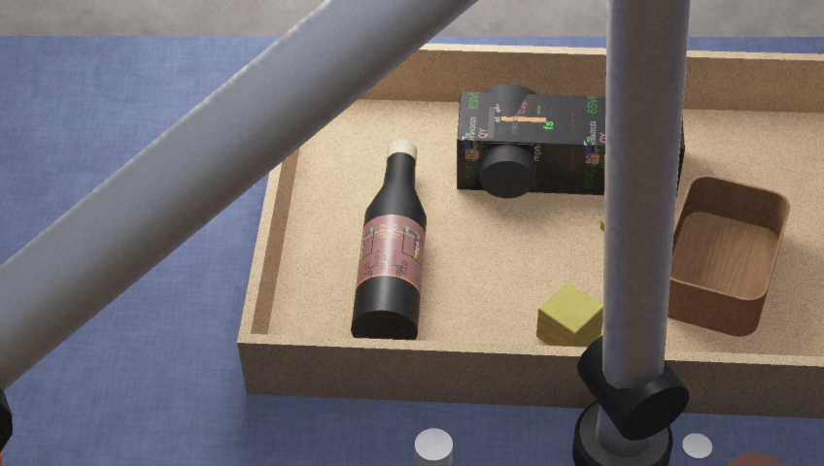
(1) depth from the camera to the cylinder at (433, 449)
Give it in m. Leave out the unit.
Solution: 1.16
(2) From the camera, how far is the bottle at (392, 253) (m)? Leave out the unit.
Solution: 1.25
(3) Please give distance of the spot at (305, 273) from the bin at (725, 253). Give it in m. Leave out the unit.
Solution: 0.40
